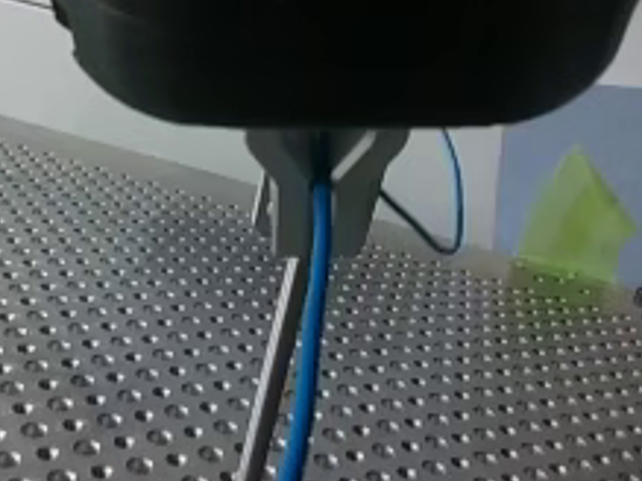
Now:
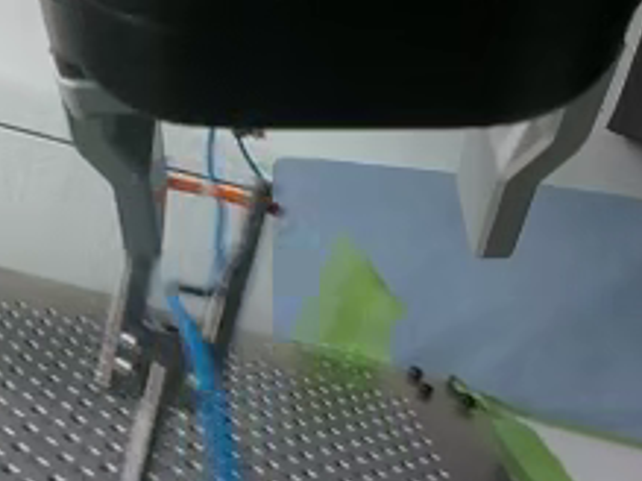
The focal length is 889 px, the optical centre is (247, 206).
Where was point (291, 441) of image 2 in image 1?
[489, 341]
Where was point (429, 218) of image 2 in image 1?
out of view
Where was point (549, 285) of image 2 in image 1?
out of view
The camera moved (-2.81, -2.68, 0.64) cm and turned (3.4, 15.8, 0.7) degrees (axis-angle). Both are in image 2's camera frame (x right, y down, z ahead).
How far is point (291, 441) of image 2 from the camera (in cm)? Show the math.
In image 1: (489, 341)
Lens distortion: small
Corrected for the turn = (489, 341) rotated by (-3.4, -15.8, -0.7) degrees = (241, 389)
Shift in y = 389 - 441 = -52 px
Pixels from centre = 389 - 206 = 183 px
Depth = (focal length · move down - pixels from centre · move ahead) / shift = (889 · (-2.68) - 183 · 0.64) / (-52) = (-2382.52 - 117.12) / (-52) = -2499.64 / (-52) = 48.1 cm
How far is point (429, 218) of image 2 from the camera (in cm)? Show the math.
In image 1: out of view, so can't triangulate
Depth ≈ 101.0 cm
